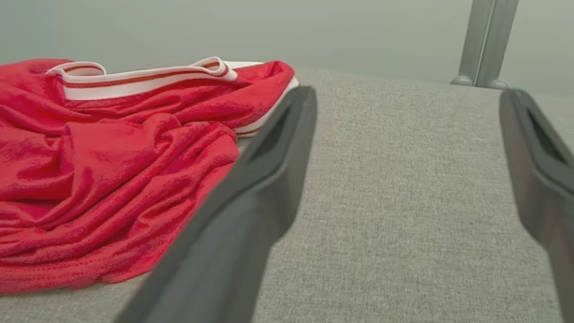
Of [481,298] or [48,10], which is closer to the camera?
[481,298]

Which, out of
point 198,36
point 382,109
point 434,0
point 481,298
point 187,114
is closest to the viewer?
point 481,298

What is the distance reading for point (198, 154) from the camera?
321 millimetres

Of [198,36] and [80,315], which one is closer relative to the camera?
[80,315]

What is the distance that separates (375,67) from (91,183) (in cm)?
58.1

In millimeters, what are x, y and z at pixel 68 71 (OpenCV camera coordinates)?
(-155, -67, 363)

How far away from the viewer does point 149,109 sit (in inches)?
13.10

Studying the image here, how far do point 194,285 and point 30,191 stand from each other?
0.824ft

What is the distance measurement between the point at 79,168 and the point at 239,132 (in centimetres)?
11.3

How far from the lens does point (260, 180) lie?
85 mm

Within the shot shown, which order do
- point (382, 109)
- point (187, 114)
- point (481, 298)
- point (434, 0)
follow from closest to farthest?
point (481, 298), point (187, 114), point (382, 109), point (434, 0)

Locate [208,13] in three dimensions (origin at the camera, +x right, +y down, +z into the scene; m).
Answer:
(-0.131, -0.247, 0.781)

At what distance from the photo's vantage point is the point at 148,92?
33.7cm

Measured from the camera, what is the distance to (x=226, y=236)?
77 millimetres

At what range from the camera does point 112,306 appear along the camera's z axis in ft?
0.854

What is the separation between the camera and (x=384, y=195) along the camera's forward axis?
309 millimetres

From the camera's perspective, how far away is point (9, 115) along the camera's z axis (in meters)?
0.312

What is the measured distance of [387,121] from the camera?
384mm

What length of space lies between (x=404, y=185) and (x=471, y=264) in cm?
7.3

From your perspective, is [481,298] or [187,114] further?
[187,114]

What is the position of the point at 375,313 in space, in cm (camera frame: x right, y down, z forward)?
(4.5, 7.7, 24.5)

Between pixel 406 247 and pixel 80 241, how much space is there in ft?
0.570
